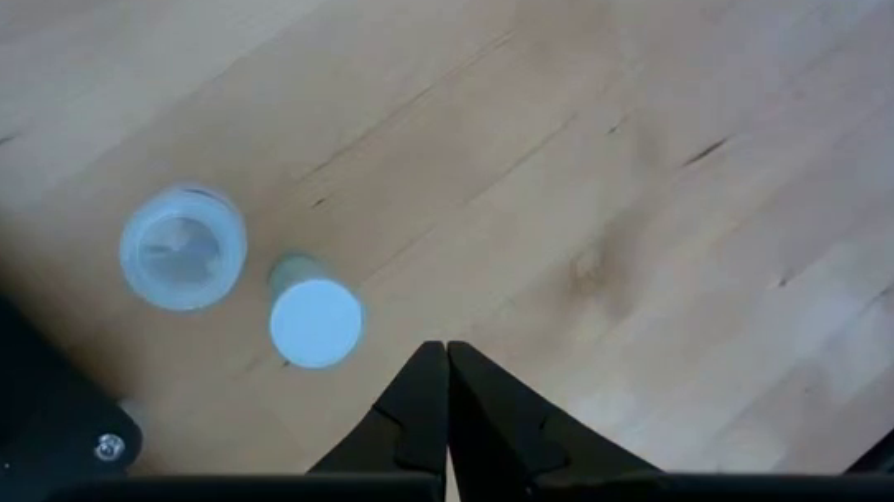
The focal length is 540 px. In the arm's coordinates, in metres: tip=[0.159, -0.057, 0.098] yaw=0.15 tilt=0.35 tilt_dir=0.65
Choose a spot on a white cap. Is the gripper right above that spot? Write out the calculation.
White cap: at (315, 313)
Spot straight below the gripper: (370, 311)
Gap right in the picture ≈ -0.016 m
Gap up in the picture ≈ 0.000 m
Picture right, in the arm's axes = (cos(yaw), sin(yaw)) = (cos(0.15), sin(0.15)) = (0.989, 0.149)
Picture up, in the arm's axes = (-sin(yaw), cos(yaw)) = (-0.149, 0.989)
Move = gap right · picture right + gap up · picture up = -0.016 · (0.989, 0.149) + 0.000 · (-0.149, 0.989) = (-0.016, -0.002) m
Target = tip + move = (0.159, -0.057) + (-0.016, -0.002) = (0.143, -0.059) m
Length of the move = √((-0.016)² + (-0.002)²) = 0.016 m
Lined up (within 0.02 m)? 0.016 < 0.02, so yes
